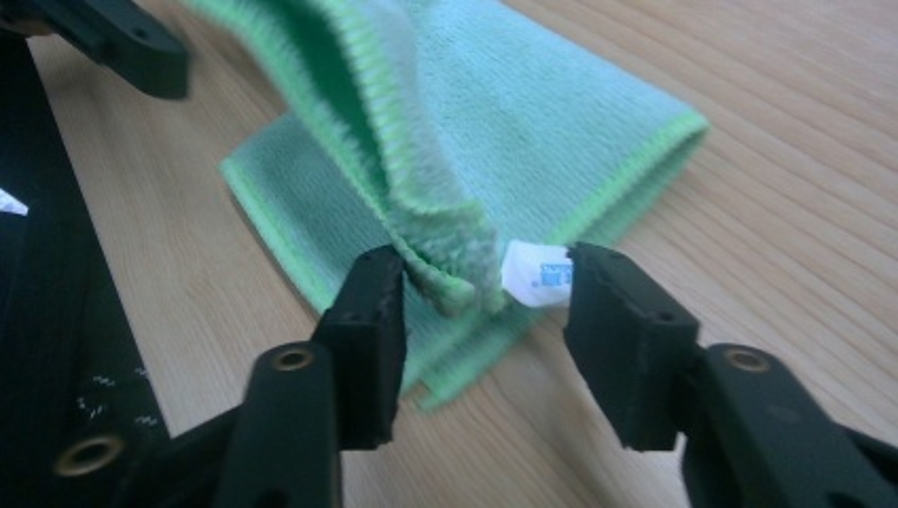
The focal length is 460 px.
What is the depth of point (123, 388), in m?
0.151
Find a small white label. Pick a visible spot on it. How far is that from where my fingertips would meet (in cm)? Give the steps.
Where the fingertips would meet: pixel (484, 280), depth ~ 11.2 cm
Small white label: pixel (536, 274), depth ~ 10.4 cm
Forward = object depth - fingertip depth = 10.4 - 11.2 = -0.8 cm
Right of the fingertips ~ 1.1 cm
Down from the fingertips ~ -0.2 cm
Total distance = sqrt(forward**2 + right**2 + down**2) = sqrt((-0.8)**2 + 1.1**2 + (-0.2)**2) = 1.4 cm
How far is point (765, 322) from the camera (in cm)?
12.5
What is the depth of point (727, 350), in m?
0.069
